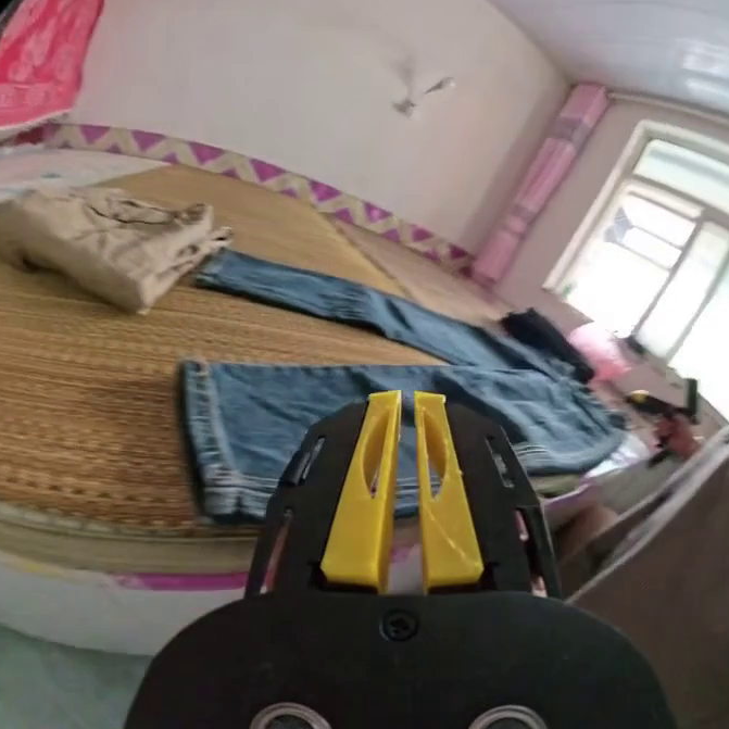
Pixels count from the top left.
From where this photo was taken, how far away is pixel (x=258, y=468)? 20.5cm
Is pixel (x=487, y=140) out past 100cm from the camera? yes
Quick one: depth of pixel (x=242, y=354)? 33.4cm
